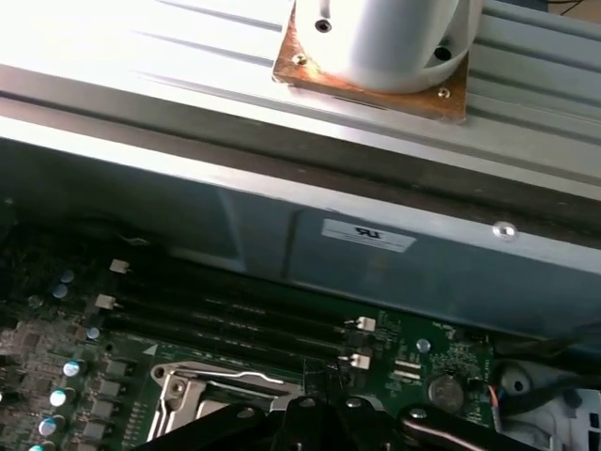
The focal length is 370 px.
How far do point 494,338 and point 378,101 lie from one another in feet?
0.633

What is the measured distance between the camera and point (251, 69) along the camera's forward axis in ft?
1.003

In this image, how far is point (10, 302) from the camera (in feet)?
0.697

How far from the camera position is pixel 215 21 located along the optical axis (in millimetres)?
321

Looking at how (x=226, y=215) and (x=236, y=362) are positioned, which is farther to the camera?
(x=236, y=362)

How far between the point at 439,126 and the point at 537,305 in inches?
7.03

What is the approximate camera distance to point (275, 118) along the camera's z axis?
0.960 ft

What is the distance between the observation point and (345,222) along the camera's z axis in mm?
121

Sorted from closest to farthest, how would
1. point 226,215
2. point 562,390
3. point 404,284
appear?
point 226,215 < point 404,284 < point 562,390

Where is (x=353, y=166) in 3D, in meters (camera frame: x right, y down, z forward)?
(0.012, -0.015, 0.087)

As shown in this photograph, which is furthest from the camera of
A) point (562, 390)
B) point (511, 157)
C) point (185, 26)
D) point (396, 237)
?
point (185, 26)

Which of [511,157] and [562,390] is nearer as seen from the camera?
[562,390]

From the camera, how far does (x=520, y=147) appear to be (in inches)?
11.79

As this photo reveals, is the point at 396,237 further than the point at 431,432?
Yes

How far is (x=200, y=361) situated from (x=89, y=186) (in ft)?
0.372

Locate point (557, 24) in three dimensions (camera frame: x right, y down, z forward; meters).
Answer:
(0.246, -0.196, 0.352)

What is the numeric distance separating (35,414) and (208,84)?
9.80 inches

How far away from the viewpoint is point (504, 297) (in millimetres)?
163

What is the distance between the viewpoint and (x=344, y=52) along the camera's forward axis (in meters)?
0.277

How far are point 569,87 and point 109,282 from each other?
39.7 centimetres

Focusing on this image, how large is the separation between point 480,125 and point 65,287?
320 millimetres

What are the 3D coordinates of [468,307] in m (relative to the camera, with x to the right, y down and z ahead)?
(0.087, 0.040, 0.191)

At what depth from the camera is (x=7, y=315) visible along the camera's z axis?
0.210 meters
